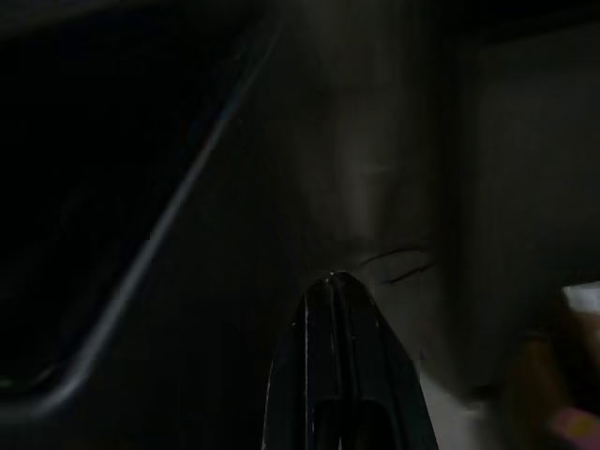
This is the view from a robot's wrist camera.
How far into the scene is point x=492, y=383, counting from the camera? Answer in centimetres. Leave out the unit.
78.9

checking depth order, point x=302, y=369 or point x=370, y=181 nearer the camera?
point x=302, y=369

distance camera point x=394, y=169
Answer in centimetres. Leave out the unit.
81.5

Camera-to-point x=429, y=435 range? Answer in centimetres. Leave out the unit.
6.6

